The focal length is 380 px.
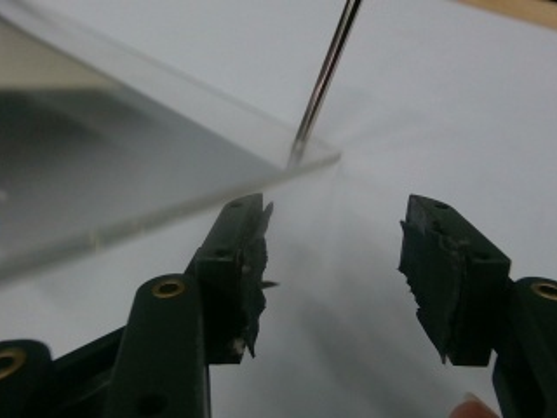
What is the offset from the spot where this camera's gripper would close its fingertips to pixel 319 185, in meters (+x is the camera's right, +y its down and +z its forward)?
(0.004, -0.017, 0.056)

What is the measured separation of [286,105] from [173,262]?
0.344 ft

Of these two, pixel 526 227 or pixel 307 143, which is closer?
pixel 526 227

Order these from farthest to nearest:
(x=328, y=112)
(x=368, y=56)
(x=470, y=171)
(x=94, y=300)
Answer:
(x=368, y=56), (x=328, y=112), (x=470, y=171), (x=94, y=300)

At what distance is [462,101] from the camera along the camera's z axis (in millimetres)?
200

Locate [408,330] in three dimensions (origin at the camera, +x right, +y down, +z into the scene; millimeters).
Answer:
(44, 41, 127)

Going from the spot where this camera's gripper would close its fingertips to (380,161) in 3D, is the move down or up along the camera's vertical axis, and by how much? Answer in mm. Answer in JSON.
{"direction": "up", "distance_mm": 29}

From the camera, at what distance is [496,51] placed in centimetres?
22.7

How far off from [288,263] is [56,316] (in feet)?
0.278

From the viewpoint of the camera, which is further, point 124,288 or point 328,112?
point 328,112

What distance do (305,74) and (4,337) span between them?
0.605ft

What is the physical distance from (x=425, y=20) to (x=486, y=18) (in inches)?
1.68

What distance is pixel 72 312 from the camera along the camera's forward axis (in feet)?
0.453

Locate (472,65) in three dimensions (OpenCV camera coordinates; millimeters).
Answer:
(116, -86, 219)

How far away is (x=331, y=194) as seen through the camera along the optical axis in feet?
0.540

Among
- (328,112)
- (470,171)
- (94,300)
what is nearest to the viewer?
(94,300)

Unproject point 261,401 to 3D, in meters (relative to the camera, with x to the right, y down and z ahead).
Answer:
(-0.005, 0.059, 0.117)

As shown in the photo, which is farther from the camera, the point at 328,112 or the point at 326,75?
the point at 328,112

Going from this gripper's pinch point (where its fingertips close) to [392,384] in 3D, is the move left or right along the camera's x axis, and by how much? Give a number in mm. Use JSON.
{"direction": "right", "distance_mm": 22}

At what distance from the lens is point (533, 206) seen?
0.156 meters

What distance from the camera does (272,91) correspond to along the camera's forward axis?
8.24 inches

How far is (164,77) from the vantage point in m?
0.220

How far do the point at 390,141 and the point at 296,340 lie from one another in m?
0.108

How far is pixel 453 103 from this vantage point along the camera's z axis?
199 mm

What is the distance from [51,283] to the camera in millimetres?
146

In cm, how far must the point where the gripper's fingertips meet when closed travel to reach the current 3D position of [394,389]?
5.5
